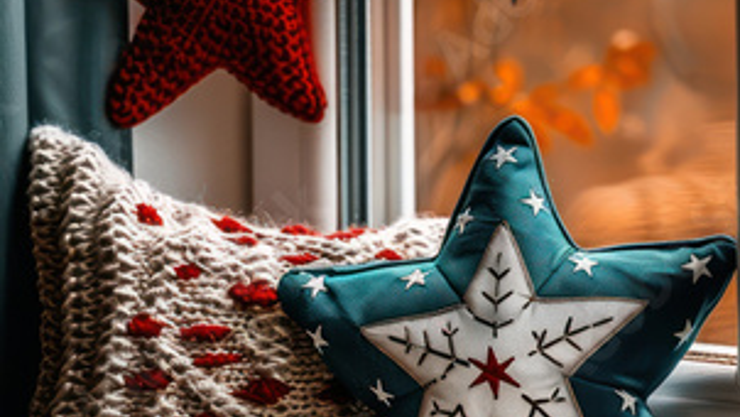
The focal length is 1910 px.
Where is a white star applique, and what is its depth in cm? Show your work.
Position in the image: (501, 364)
Opposite edges: (376, 393), (638, 300)
Apparent size = √((638 − 376)² + (393 − 300)²) = 278 px
True size ≈ 20.6 cm
Distance = focal length × true size / apparent size = 1910 × 20.6 / 278 = 141.5 cm
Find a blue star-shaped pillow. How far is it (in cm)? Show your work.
Position in the image: (510, 374)
Opposite edges: (358, 398), (711, 310)
Apparent size = √((711 − 358)² + (398 − 310)²) = 364 px
True size ≈ 26.9 cm
Distance = focal length × true size / apparent size = 1910 × 26.9 / 364 = 141.2 cm
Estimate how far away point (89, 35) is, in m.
1.59
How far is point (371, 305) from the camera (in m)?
1.44
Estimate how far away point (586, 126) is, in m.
1.58
